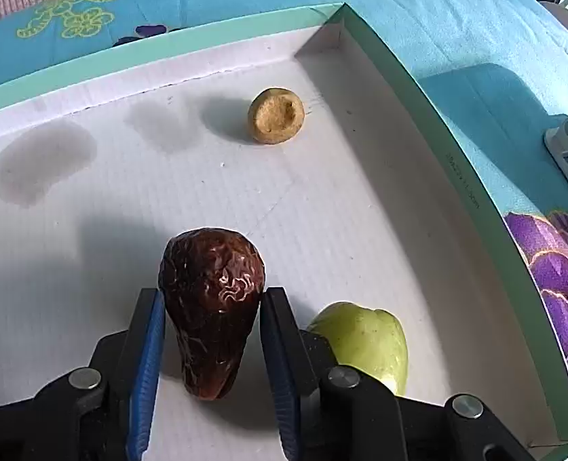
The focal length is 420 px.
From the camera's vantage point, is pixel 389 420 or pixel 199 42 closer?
pixel 389 420

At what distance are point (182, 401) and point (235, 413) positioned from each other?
0.063ft

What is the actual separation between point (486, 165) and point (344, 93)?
3.22 inches

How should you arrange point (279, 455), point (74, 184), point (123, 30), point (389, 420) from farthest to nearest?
1. point (123, 30)
2. point (74, 184)
3. point (279, 455)
4. point (389, 420)

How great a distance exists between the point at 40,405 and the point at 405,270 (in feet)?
0.453

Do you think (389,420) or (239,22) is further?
(239,22)

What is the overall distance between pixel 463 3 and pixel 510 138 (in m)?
0.127

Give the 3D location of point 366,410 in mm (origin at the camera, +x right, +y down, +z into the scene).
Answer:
(17, 34, 73)

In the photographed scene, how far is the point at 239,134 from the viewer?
19.1 centimetres

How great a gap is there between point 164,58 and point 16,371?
16.4cm

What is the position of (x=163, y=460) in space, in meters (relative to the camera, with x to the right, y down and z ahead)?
(-0.038, 0.083, 0.127)

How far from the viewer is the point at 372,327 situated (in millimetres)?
118

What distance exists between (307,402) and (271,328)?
3.0 cm

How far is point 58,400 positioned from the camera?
6.6 centimetres

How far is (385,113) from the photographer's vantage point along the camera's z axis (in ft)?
0.637

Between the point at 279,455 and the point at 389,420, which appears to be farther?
the point at 279,455

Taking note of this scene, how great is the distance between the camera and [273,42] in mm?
206

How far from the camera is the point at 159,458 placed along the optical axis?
12.7 centimetres

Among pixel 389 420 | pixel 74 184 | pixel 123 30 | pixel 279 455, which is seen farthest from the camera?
pixel 123 30

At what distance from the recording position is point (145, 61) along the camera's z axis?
0.188 meters

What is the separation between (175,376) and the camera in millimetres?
141

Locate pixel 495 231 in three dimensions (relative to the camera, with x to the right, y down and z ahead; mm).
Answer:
(83, 2, 148)

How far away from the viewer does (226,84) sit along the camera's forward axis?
206mm
